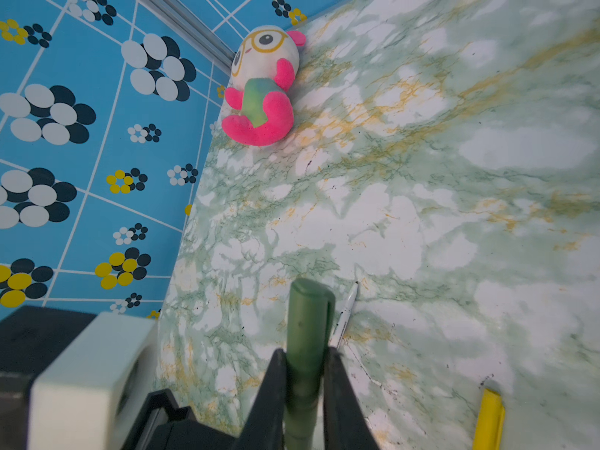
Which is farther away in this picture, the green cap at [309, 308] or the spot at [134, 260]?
The spot at [134, 260] is further away.

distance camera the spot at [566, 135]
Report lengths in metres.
Looks like 0.190m.

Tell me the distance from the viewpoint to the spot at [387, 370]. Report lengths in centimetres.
About 23.5cm.

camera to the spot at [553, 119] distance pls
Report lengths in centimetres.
Maybe 19.7cm.

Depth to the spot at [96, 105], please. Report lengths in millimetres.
Somewhere near 481mm.

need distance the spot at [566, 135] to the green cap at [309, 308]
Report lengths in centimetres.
Roughly 24.9cm in a straight line.

